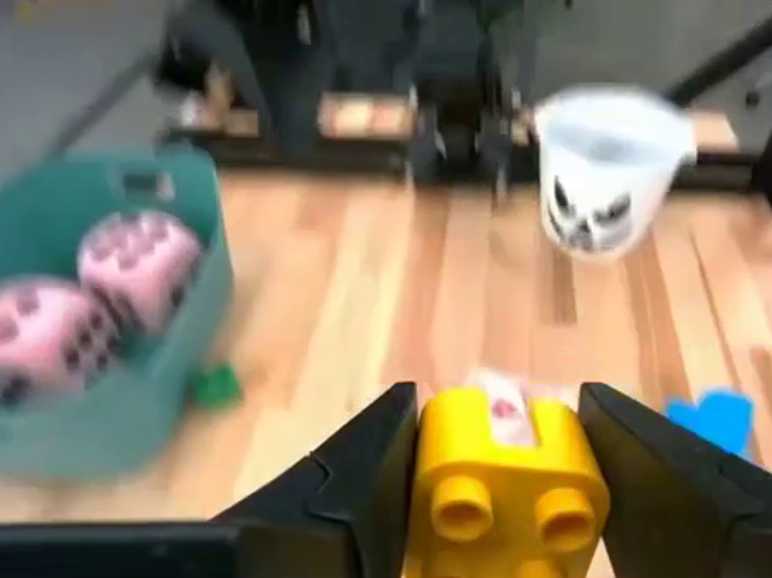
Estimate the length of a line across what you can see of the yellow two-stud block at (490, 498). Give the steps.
Actual span ≈ 3.1 cm
Edges: (412, 490), (608, 511)
Apparent span = sqrt((608 - 412)^2 + (511 - 490)^2) = 197 px
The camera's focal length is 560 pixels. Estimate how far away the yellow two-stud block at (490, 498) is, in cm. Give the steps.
Depth = focal length * actual span / apparent span = 560 * 3.1 / 197 = 8.8 cm
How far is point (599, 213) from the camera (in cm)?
52.8
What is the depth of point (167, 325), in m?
0.49
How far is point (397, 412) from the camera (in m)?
0.09
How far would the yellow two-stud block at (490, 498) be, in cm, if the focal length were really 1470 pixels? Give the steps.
Depth = focal length * actual span / apparent span = 1470 * 3.1 / 197 = 23.1 cm
